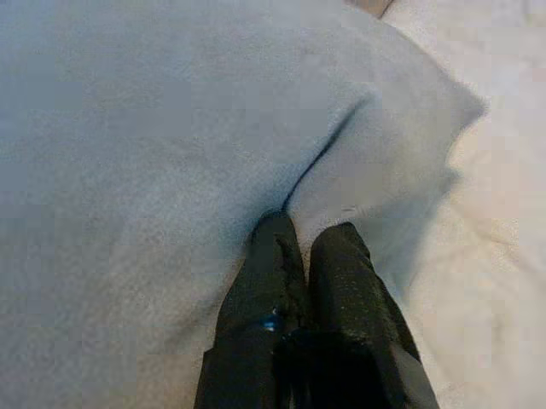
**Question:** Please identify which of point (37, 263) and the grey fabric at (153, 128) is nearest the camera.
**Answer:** point (37, 263)

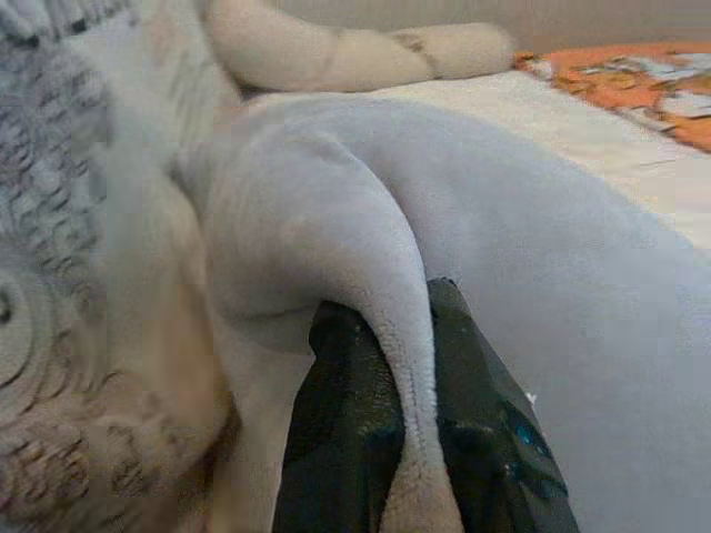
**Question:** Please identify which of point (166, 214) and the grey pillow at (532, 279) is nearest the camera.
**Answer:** grey pillow at (532, 279)

